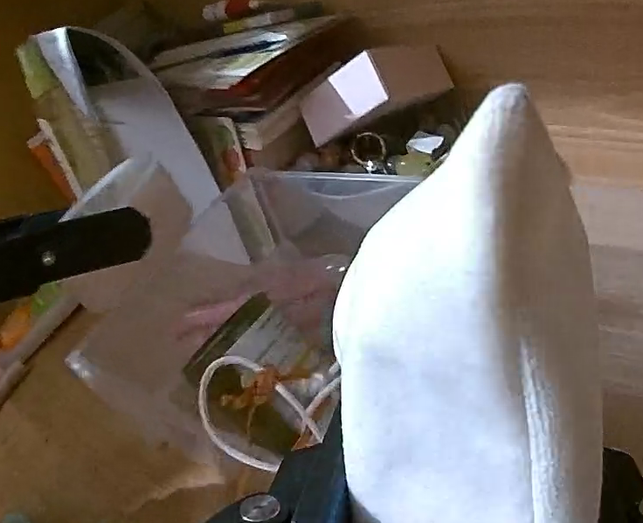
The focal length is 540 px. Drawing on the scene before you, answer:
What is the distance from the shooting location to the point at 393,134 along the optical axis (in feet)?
1.069

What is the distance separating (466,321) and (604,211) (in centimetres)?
17.1

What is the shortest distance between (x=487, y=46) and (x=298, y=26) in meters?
0.120

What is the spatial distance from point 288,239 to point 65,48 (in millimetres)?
188

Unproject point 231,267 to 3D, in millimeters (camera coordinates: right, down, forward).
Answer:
(-55, 3, 321)

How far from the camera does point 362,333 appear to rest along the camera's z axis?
0.267ft

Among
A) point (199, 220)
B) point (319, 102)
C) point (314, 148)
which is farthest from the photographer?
point (314, 148)

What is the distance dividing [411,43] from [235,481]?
0.290 metres

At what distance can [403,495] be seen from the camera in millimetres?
76

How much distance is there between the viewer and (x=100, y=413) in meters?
0.334

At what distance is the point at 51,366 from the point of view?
1.312 ft

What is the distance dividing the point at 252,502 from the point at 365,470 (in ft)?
0.065

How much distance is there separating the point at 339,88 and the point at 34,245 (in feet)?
0.688

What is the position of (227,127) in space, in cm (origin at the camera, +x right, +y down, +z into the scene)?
(-6.4, -8.6, 34.2)

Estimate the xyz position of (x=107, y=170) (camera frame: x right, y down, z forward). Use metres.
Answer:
(-0.183, -0.075, 0.425)

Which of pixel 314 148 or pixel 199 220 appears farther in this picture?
pixel 314 148

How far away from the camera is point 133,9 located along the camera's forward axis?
47.7 cm

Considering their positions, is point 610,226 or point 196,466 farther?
point 196,466

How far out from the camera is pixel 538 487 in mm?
62

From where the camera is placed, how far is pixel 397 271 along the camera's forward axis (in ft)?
0.258

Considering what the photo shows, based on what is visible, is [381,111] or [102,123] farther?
[102,123]

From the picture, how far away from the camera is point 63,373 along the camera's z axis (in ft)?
1.266

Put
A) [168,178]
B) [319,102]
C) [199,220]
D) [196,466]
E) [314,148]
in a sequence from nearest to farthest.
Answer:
[168,178] < [196,466] < [199,220] < [319,102] < [314,148]
